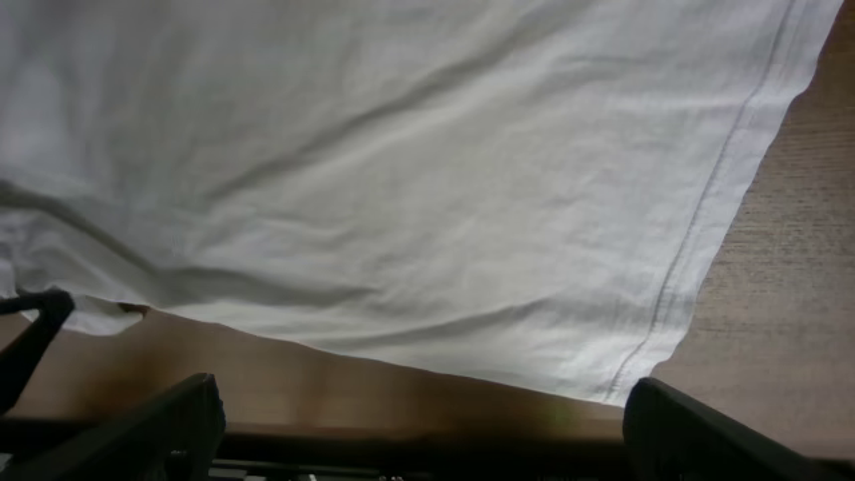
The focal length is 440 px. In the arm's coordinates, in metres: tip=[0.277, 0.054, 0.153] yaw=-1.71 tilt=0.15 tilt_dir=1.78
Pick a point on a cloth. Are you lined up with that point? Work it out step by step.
Cloth: pixel (422, 185)
Spot straight below the gripper: (468, 166)
Gap right in the picture: about -0.025 m
Gap up in the picture: about -0.013 m
Picture right, in the arm's axes = (cos(yaw), sin(yaw)) = (cos(-1.71), sin(-1.71)) = (-0.139, -0.990)
Picture up, in the arm's axes = (-sin(yaw), cos(yaw)) = (0.990, -0.139)
Move = gap right * picture right + gap up * picture up = -0.025 * (-0.139, -0.990) + (-0.013) * (0.990, -0.139) = (-0.009, 0.027) m
New position = tip + move = (0.277, 0.054) + (-0.009, 0.027) = (0.268, 0.081) m
Length of the move = sqrt((-0.009)^2 + 0.027^2) = 0.028 m
Lined up (within 0.02 m)? 0.028 >= 0.02, so no
